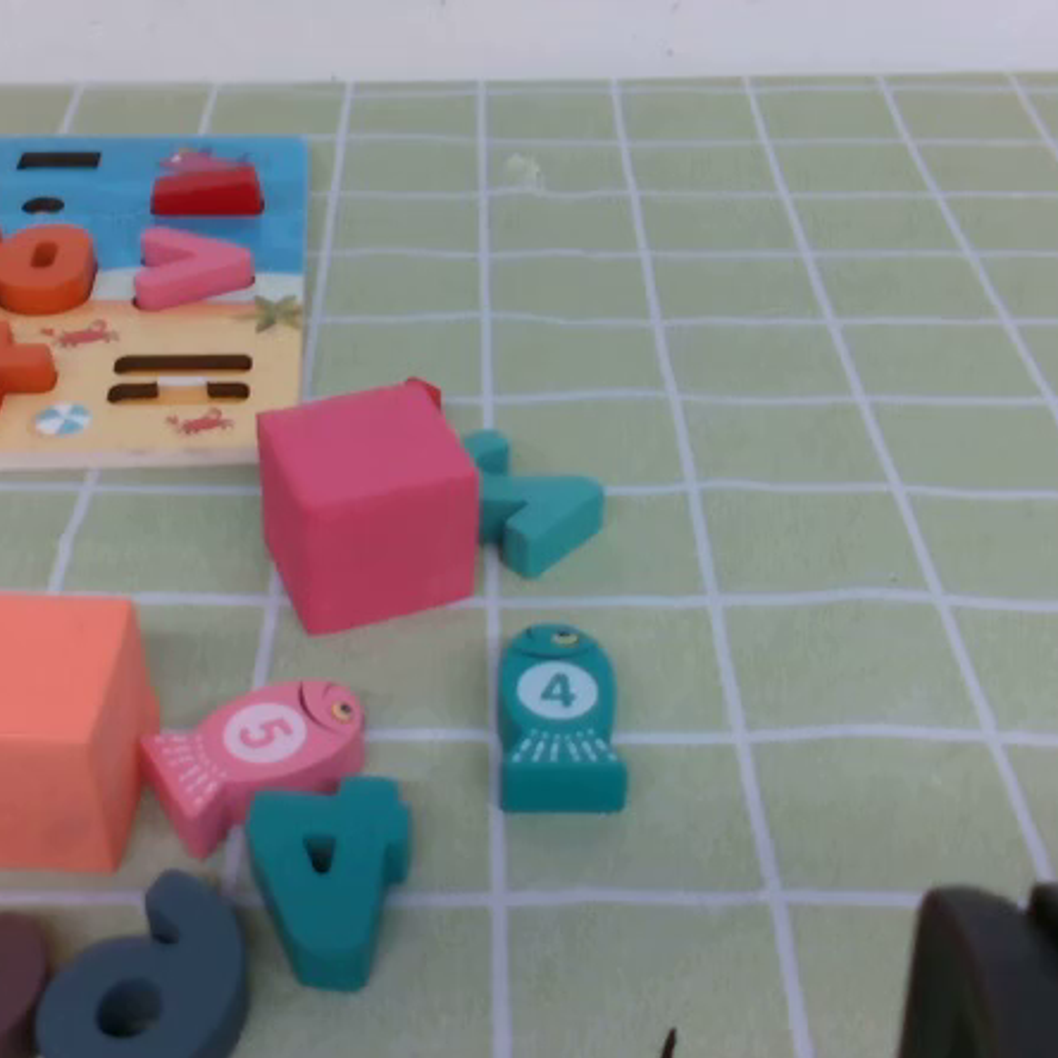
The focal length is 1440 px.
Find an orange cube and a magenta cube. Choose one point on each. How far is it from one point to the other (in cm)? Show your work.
Orange cube: pixel (13, 720), depth: about 23.8 cm
Magenta cube: pixel (368, 477), depth: about 28.8 cm
Gap in the image plane: about 7.2 cm
Depth gap = 28.8 - 23.8 = 5.0 cm
Straight-line distance = sqrt(gap in the image plane^2 + depth gap^2) = sqrt(7.2^2 + 5.0^2) = 8.8 cm
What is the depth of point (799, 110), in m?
0.519
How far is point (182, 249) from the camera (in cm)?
41.3
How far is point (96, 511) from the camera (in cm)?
33.9
